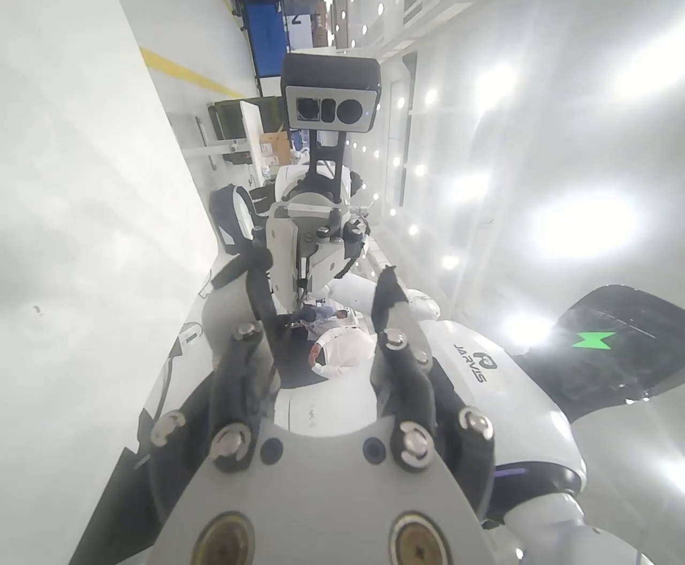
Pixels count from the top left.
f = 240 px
Estimate the real-world distance between point column 609, row 446 and point column 113, row 90. -> It's about 4.43 meters.
As seen in the photo, which lies farther from the camera: point column 200, row 556 or point column 515, row 319? -> That would be point column 515, row 319.
What's the range from the camera to point column 609, row 446? -> Maybe 2.50 meters.
the depth at point column 146, row 168? -> 0.47 meters.
